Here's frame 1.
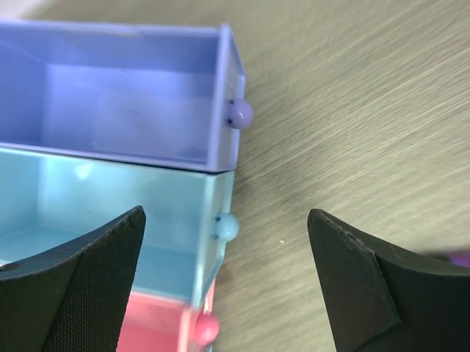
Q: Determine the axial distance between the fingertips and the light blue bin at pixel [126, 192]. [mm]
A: 67
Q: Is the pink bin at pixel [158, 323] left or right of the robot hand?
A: left
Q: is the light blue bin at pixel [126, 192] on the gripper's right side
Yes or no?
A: no
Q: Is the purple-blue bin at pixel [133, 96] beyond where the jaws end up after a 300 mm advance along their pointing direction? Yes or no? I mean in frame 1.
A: no
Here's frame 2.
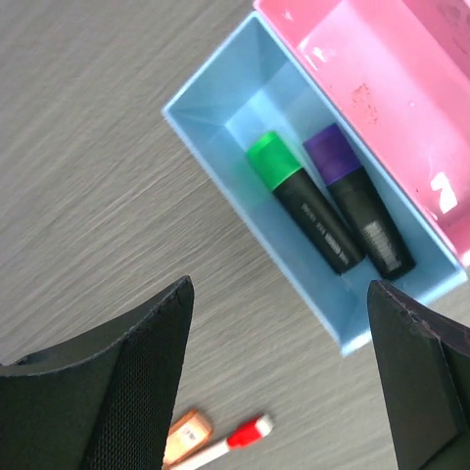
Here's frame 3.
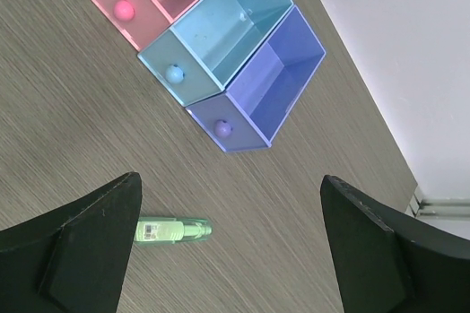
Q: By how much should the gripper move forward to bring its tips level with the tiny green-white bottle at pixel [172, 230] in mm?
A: 71
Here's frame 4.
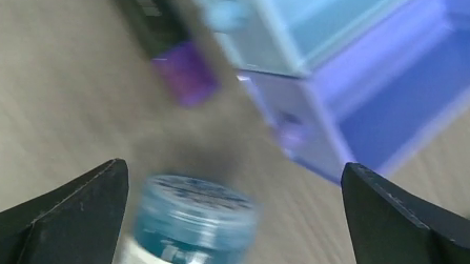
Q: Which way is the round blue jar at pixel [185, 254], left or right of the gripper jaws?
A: left
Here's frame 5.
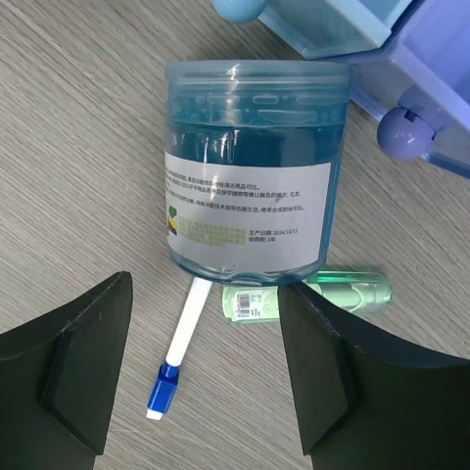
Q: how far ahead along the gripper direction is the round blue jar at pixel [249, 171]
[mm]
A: 7
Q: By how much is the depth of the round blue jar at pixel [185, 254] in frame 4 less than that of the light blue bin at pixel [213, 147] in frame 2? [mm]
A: 37
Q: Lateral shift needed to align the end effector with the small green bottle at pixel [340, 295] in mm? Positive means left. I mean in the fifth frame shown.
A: -67
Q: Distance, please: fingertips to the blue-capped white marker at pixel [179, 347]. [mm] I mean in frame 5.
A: 74
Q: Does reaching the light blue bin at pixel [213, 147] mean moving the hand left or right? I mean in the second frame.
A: left
